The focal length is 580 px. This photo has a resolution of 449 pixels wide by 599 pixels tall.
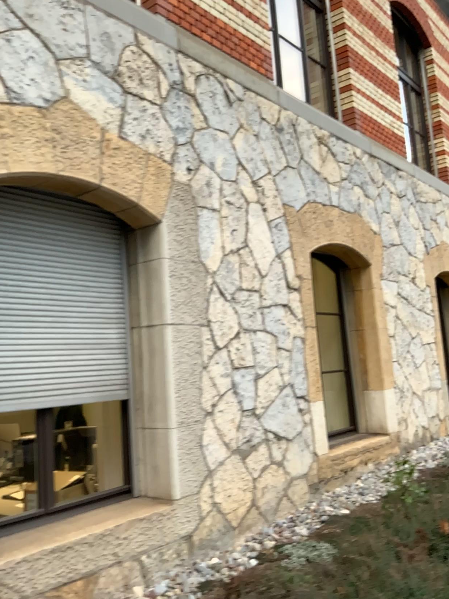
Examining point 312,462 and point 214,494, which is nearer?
point 214,494

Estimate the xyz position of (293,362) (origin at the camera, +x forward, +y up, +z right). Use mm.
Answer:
(4906, -524, 575)

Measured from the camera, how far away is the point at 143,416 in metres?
3.91

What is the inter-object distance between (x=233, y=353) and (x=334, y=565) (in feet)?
5.54

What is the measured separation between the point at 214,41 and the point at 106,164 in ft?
5.93

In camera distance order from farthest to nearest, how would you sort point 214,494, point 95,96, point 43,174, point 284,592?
point 214,494 > point 95,96 > point 43,174 > point 284,592

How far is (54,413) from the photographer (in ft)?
11.6

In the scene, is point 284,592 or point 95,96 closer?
point 284,592

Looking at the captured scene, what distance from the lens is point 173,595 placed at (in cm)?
297

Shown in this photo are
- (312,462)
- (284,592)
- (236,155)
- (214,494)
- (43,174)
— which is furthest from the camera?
(312,462)

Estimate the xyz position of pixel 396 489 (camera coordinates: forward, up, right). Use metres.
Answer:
(3.72, -1.19, 1.08)

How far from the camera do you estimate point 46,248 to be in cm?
356

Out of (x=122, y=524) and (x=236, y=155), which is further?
(x=236, y=155)

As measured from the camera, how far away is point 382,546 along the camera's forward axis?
119 inches

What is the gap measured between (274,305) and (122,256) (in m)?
1.37

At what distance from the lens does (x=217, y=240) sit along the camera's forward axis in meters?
4.31

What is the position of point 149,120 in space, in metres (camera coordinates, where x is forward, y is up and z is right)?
(3.91, 1.22, -0.51)

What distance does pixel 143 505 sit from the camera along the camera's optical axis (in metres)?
3.58

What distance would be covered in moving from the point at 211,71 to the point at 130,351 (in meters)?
2.29

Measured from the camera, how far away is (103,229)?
3.95 m

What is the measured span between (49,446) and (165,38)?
2882mm

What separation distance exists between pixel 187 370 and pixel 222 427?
0.54m

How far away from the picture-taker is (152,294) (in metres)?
3.94
